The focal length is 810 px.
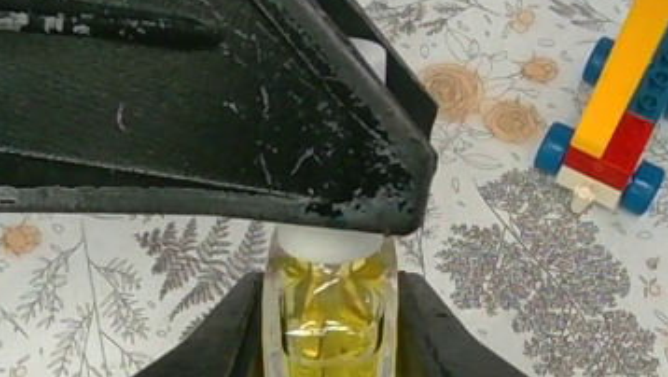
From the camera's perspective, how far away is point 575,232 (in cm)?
41.8

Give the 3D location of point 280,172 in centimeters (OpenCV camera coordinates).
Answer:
(-0.7, -0.2, 10.5)

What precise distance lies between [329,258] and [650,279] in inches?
13.00

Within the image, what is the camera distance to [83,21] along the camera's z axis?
97 millimetres

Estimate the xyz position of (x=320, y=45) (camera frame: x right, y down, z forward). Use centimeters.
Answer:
(-0.2, -1.7, 9.9)

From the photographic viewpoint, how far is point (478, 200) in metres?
0.430

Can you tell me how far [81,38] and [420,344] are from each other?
0.191ft

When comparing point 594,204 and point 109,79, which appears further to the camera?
point 594,204

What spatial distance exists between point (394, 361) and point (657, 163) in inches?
13.98

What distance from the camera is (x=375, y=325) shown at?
11.9cm

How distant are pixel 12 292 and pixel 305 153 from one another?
36.3cm

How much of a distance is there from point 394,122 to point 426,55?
1.248ft

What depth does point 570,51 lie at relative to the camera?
469mm

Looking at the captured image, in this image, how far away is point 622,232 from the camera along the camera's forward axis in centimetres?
41.7

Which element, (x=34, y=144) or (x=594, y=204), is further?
(x=594, y=204)

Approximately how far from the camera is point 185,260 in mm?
425

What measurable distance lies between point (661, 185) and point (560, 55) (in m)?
0.096

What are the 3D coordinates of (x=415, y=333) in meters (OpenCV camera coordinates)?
(0.011, 0.020, 0.111)

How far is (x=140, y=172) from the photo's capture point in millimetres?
106

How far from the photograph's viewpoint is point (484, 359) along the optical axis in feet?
0.329
